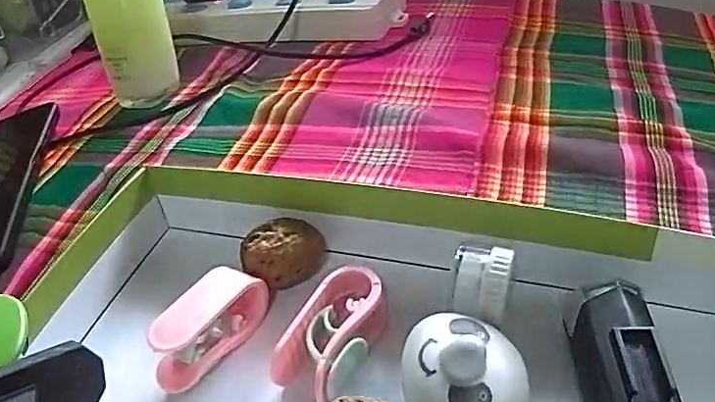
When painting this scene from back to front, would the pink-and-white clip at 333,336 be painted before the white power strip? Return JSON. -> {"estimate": "no"}
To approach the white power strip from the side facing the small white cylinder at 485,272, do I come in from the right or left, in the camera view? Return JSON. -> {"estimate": "right"}
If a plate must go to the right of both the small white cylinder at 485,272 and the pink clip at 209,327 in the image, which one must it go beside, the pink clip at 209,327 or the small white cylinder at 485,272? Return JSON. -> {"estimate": "the small white cylinder"}
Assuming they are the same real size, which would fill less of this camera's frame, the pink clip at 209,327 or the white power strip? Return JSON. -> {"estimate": "the white power strip"}
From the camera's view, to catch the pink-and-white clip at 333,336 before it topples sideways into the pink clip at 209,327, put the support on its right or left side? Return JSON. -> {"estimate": "left"}
